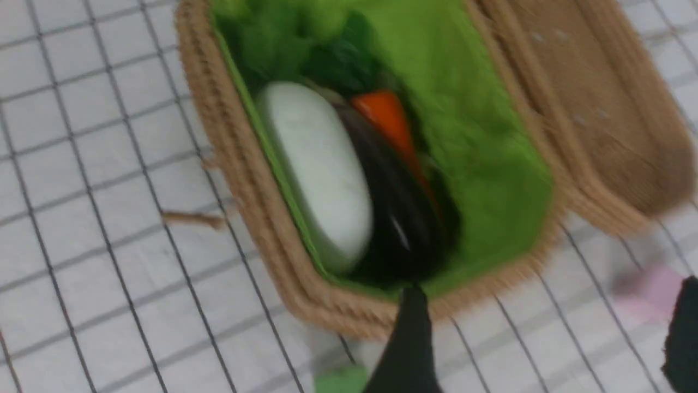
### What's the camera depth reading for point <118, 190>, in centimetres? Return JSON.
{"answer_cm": 36.5}

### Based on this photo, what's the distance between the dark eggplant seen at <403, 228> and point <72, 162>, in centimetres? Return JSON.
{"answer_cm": 25.0}

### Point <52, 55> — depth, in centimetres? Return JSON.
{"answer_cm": 39.4}

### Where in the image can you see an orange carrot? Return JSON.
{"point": [385, 117]}

